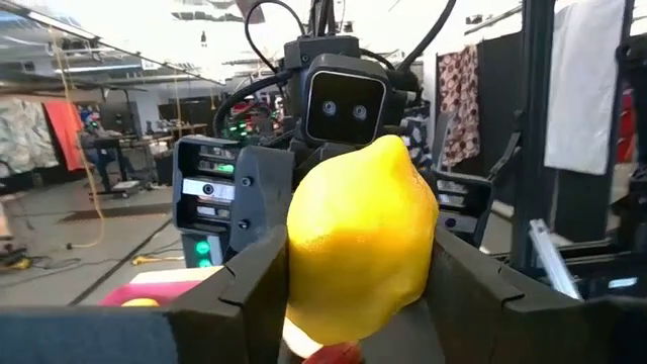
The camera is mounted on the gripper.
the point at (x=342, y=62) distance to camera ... 191 mm
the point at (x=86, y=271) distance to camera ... 2707 mm
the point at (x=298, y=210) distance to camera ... 94 mm
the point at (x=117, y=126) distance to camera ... 5232 mm
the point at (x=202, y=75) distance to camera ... 5473 mm
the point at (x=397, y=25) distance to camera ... 4734 mm
